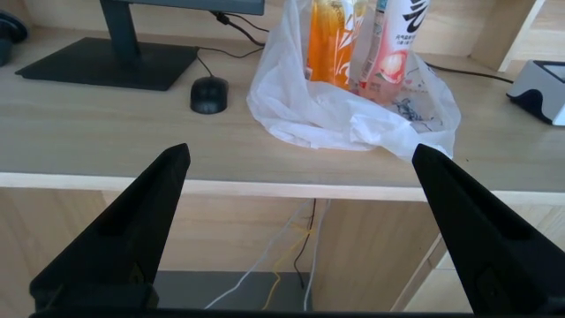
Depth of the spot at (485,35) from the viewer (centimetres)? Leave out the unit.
64.9
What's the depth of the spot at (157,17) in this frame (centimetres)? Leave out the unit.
61.9
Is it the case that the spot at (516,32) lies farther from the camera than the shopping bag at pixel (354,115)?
Yes
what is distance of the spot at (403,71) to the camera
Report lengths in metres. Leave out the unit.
0.426
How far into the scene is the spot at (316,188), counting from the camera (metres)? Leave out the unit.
0.296
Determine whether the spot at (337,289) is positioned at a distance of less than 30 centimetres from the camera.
No
